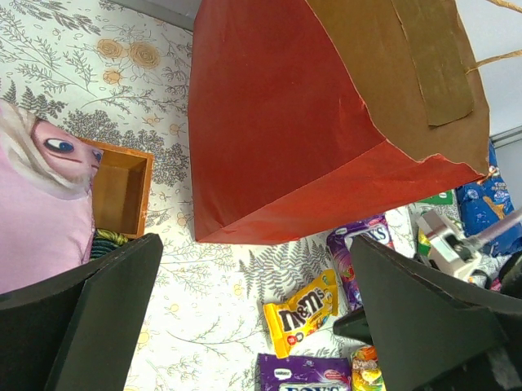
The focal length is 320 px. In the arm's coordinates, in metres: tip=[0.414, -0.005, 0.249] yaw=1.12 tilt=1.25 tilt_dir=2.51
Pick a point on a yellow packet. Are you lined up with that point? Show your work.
Yellow packet: at (294, 319)
Going straight down, the gripper lands at: (152, 278)
Gap right in the picture ≈ 0.166 m
Gap up in the picture ≈ -0.044 m
Picture right, in the arm's axes = (cos(yaw), sin(yaw)) = (cos(1.12), sin(1.12)) = (0.436, 0.900)
Picture up, in the arm's axes = (-sin(yaw), cos(yaw)) = (-0.900, 0.436)
Move = gap right × picture right + gap up × picture up = 0.166 × (0.436, 0.900) + (-0.044) × (-0.900, 0.436) = (0.112, 0.130) m
Target = tip + move = (0.414, -0.005) + (0.112, 0.130) = (0.526, 0.125) m
Distance to move = √(0.112² + 0.130²) = 0.172 m
Lined up (within 0.02 m)? 0.172 ≥ 0.02, so no
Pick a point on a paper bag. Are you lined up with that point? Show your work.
Paper bag: at (338, 112)
Going straight down, the gripper lands at: (152, 278)
Gap right in the picture ≈ 0.042 m
Gap up in the picture ≈ 0.072 m
Picture right, in the arm's axes = (cos(yaw), sin(yaw)) = (cos(1.12), sin(1.12)) = (0.436, 0.900)
Picture up, in the arm's axes = (-sin(yaw), cos(yaw)) = (-0.900, 0.436)
Move = gap right × picture right + gap up × picture up = 0.042 × (0.436, 0.900) + 0.072 × (-0.900, 0.436) = (-0.046, 0.069) m
Target = tip + move = (0.414, -0.005) + (-0.046, 0.069) = (0.368, 0.064) m
Distance to move = √((-0.046)² + 0.069²) = 0.083 m
Lined up (within 0.02 m)? 0.083 ≥ 0.02, so no
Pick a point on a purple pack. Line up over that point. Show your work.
Purple pack: at (294, 372)
Going straight down, the gripper lands at: (152, 278)
Gap right in the picture ≈ 0.178 m
Gap up in the picture ≈ -0.107 m
Picture right, in the arm's axes = (cos(yaw), sin(yaw)) = (cos(1.12), sin(1.12)) = (0.436, 0.900)
Picture up, in the arm's axes = (-sin(yaw), cos(yaw)) = (-0.900, 0.436)
Move = gap right × picture right + gap up × picture up = 0.178 × (0.436, 0.900) + (-0.107) × (-0.900, 0.436) = (0.174, 0.114) m
Target = tip + move = (0.414, -0.005) + (0.174, 0.114) = (0.588, 0.109) m
Distance to move = √(0.174² + 0.114²) = 0.208 m
Already lined up (within 0.02 m)? 0.208 ≥ 0.02, so no
